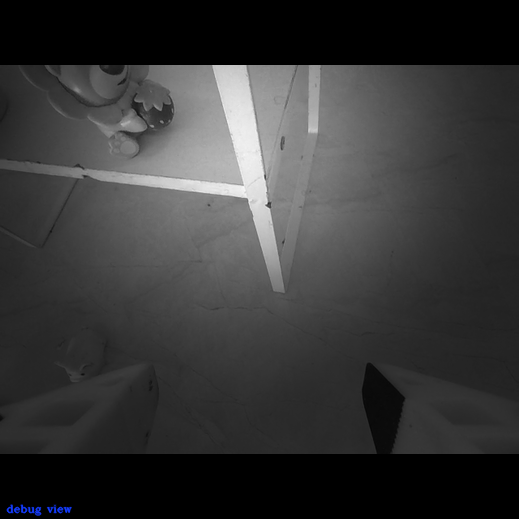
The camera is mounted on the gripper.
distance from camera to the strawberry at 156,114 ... 16 cm
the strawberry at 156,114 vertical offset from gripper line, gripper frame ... 7 cm up
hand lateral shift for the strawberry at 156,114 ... 5 cm left
